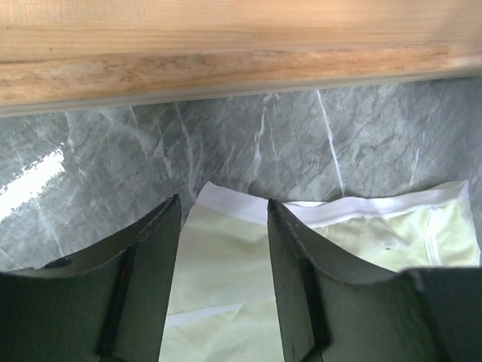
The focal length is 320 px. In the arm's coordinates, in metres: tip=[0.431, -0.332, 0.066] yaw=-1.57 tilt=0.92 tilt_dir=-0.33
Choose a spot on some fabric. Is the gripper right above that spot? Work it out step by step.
Fabric: pixel (222, 317)
Spot straight below the gripper: (195, 194)
Offset right in the picture ≈ 0.019 m
Offset up in the picture ≈ -0.081 m
Picture right, in the arm's axes = (cos(yaw), sin(yaw)) = (cos(-1.57), sin(-1.57)) = (0.001, -1.000)
Picture up, in the arm's axes = (-sin(yaw), cos(yaw)) = (1.000, 0.001)
Move = offset right × picture right + offset up × picture up = 0.019 × (0.001, -1.000) + (-0.081) × (1.000, 0.001) = (-0.081, -0.019) m
Target = tip + move = (0.431, -0.332) + (-0.081, -0.019) = (0.350, -0.351) m
Length of the move = √((-0.081)² + (-0.019)²) = 0.083 m
Lined up (within 0.02 m)? 0.083 ≥ 0.02, so no
